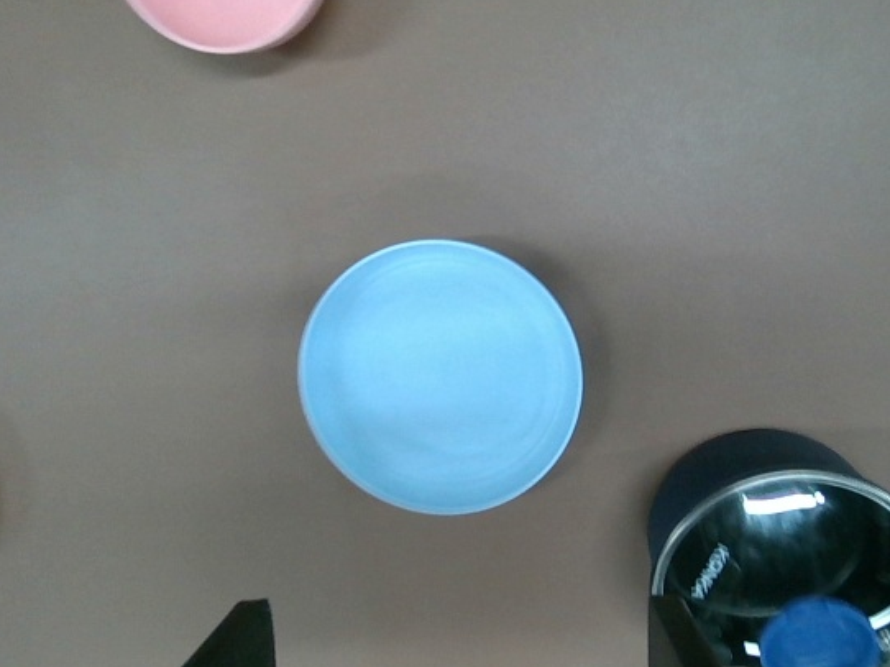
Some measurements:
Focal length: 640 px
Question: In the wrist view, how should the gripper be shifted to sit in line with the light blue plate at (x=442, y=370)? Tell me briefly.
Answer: It needs 0.031m left and 0.029m up.

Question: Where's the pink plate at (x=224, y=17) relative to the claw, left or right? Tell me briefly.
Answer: That's left.

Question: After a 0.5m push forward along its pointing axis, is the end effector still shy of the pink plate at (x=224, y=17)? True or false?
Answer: False

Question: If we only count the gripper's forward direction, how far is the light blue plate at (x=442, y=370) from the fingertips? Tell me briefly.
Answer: Approx. 0.306m.

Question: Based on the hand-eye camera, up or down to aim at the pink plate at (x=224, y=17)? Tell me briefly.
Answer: I'd say up.

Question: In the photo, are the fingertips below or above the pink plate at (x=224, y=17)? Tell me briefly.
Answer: In the photo, the fingertips are below the pink plate at (x=224, y=17).

